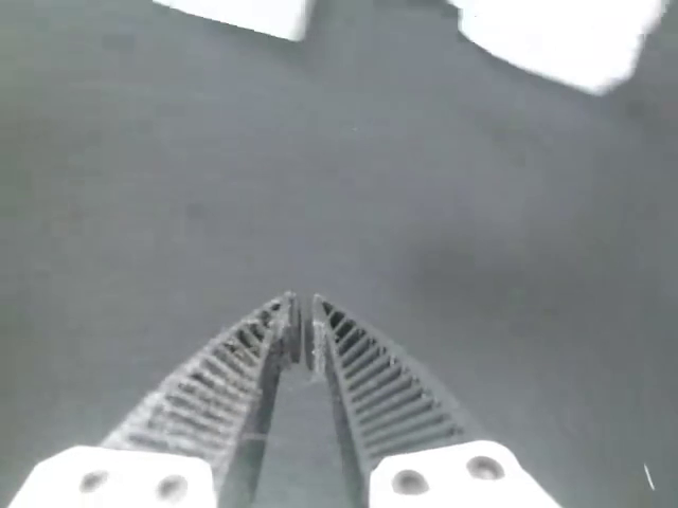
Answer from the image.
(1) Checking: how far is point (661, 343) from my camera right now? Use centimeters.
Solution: ~19 centimeters
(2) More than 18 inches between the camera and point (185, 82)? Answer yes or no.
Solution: no
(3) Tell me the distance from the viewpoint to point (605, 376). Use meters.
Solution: ~0.19 meters
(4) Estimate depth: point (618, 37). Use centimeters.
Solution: ~18 centimeters
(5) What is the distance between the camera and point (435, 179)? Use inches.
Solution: ~7 inches
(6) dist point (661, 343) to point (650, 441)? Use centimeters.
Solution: ~4 centimeters
